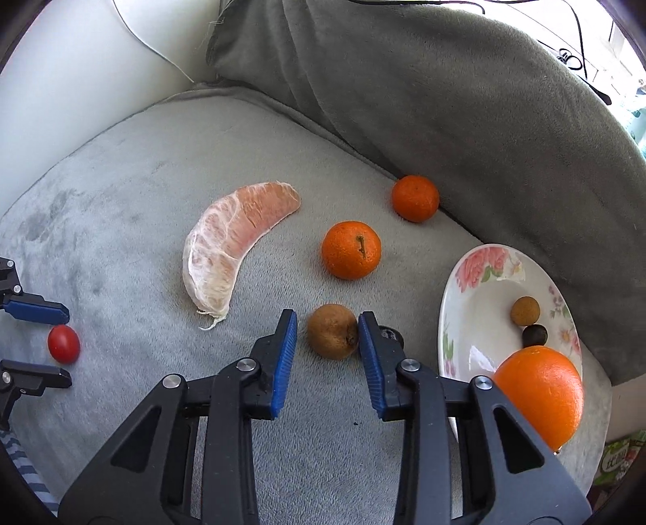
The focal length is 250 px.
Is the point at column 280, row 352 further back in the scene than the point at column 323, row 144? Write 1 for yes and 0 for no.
0
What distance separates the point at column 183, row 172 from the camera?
189 mm.
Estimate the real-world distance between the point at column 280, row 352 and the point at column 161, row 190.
176 mm.
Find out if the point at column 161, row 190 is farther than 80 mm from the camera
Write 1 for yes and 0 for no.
1
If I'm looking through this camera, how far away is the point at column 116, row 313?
110 mm.
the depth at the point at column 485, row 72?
114 mm.
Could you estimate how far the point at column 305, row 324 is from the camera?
137 mm.
